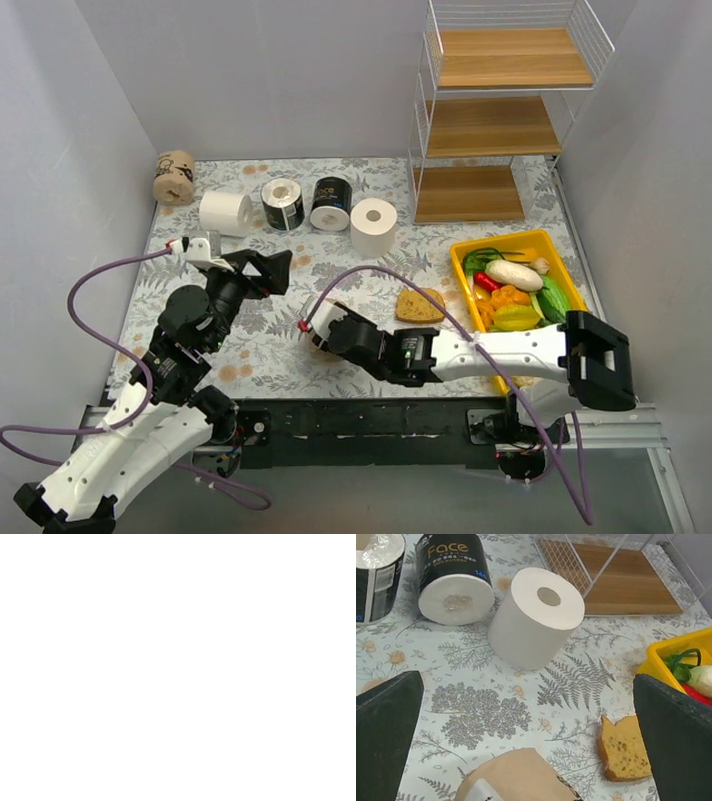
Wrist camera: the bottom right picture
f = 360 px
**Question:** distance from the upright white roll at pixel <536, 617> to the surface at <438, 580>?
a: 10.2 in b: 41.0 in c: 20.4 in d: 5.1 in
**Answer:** d

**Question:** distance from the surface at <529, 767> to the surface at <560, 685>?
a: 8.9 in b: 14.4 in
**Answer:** a

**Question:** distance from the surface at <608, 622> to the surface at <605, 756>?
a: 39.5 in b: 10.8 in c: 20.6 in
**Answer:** b

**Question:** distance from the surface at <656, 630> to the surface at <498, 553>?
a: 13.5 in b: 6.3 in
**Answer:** a

